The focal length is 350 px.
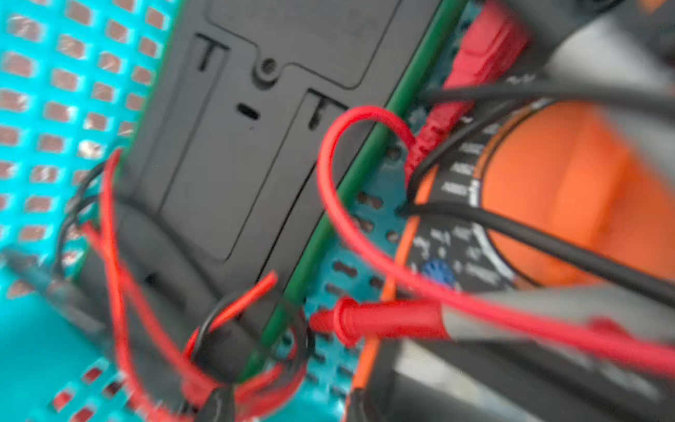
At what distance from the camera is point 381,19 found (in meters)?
0.103

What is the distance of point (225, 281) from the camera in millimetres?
111

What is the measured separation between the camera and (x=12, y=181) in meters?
0.102

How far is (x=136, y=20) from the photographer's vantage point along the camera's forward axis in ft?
0.397

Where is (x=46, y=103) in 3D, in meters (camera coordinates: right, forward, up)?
(-0.098, 0.104, 0.034)

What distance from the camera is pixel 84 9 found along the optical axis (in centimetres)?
10.5

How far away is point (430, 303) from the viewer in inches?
3.59

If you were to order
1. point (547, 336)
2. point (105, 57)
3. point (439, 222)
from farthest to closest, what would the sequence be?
1. point (105, 57)
2. point (439, 222)
3. point (547, 336)

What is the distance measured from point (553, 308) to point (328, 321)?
0.189 feet

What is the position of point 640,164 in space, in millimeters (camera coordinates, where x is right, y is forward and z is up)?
(57, 77, 8)

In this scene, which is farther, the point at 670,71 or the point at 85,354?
the point at 85,354

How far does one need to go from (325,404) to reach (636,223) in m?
0.117

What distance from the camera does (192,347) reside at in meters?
0.106

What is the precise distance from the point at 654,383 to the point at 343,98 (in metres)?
0.087

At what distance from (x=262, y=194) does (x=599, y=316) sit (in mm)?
83

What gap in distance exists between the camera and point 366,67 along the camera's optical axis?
103 mm

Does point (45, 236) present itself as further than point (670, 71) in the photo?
Yes

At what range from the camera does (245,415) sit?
10.5 cm

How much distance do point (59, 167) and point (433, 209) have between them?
5.02 inches

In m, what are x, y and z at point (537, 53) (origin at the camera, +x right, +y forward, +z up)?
(0.046, 0.090, 0.034)

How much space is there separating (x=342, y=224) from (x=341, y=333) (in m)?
0.041

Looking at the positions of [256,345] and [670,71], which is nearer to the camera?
[670,71]

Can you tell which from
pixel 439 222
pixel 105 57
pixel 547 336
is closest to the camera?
pixel 547 336
